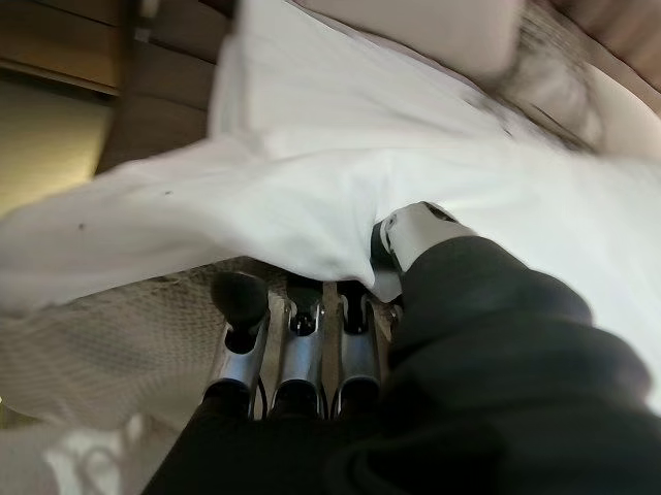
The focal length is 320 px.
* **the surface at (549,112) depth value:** 840 mm
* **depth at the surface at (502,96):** 809 mm
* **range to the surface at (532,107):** 833 mm
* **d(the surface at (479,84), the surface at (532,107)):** 166 mm
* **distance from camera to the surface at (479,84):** 793 mm
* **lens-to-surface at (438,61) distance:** 749 mm
